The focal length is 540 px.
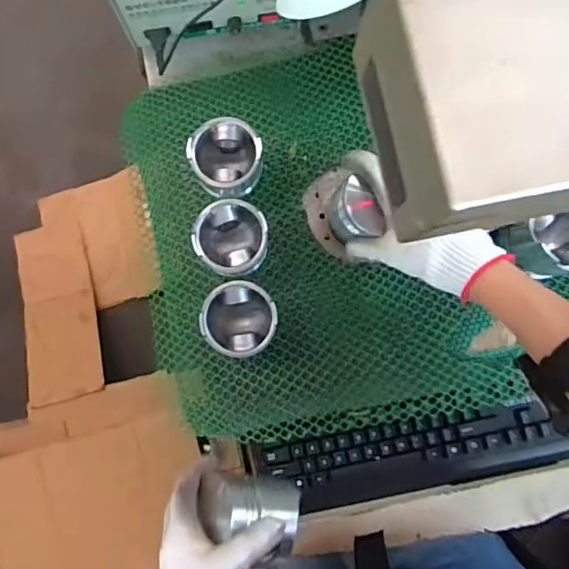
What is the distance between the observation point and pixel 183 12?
2.016 feet

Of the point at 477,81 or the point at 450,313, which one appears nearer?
the point at 477,81

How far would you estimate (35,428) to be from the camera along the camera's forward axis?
1.217 metres

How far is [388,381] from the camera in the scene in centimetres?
62.1

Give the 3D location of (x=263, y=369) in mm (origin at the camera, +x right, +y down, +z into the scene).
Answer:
(-25, 93, 614)

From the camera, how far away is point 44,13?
5.872 ft

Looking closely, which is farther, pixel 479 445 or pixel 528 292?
pixel 479 445

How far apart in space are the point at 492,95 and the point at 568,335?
27.8 cm

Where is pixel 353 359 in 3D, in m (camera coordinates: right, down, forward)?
(0.074, 0.081, 0.620)

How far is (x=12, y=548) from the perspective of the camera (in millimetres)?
1135

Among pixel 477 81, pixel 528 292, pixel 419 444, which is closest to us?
pixel 477 81

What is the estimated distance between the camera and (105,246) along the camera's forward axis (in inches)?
55.15

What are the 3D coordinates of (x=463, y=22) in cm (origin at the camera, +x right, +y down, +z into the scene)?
(6.9, -10.1, 21.0)

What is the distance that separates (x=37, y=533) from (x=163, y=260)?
83.2cm

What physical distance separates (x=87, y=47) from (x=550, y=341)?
1.929 m

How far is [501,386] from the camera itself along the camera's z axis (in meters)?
0.634

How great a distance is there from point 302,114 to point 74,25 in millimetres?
1611

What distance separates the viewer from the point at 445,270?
481mm

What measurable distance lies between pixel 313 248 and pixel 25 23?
68.17 inches

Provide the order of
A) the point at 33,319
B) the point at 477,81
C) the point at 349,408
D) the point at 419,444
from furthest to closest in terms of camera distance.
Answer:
the point at 33,319 → the point at 419,444 → the point at 349,408 → the point at 477,81

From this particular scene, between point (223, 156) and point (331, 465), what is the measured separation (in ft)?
1.297

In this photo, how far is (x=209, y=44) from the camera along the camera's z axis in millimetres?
665

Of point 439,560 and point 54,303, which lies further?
point 54,303
